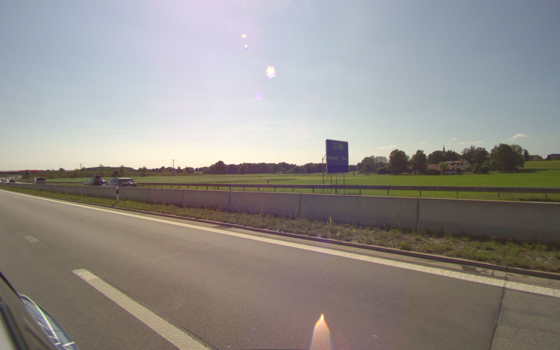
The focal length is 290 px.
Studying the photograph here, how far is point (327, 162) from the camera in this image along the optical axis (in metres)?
23.1

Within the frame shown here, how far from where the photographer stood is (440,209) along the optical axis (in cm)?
662

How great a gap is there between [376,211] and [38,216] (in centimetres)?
1334

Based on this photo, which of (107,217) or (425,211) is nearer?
(425,211)

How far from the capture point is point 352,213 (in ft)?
26.3

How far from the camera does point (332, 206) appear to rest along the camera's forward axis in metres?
8.46

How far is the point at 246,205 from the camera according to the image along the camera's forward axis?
10795mm

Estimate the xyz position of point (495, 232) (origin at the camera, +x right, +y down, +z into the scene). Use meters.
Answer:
(4.44, 1.14, 5.86)

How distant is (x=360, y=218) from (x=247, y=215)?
13.9 ft

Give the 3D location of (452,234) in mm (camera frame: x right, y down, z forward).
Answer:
(3736, 1250, 6160)

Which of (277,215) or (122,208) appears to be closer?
(277,215)

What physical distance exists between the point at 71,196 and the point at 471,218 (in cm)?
2751

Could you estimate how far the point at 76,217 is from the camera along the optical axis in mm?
11779

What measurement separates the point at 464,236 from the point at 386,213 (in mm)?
1765

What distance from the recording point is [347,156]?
25682 mm

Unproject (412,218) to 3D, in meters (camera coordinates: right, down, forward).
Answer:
(3.28, 1.04, 6.95)

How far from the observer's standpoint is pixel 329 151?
2339cm

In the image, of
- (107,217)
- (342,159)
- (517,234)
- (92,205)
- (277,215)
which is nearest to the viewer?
(517,234)

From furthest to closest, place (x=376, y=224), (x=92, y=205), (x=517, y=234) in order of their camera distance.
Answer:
(x=92, y=205) > (x=376, y=224) > (x=517, y=234)

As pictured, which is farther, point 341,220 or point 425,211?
point 341,220

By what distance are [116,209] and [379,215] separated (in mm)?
13604

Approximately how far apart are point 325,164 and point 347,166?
3603 millimetres

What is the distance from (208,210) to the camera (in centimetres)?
1189
